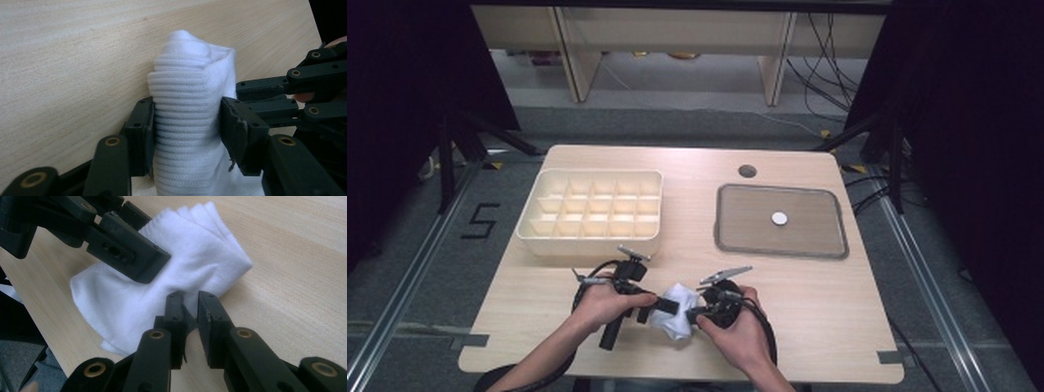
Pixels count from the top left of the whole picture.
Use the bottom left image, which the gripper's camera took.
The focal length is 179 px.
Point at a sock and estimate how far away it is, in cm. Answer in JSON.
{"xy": [196, 253], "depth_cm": 9.4}
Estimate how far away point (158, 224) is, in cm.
10.3
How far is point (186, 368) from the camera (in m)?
0.120
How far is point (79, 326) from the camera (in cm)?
16.0
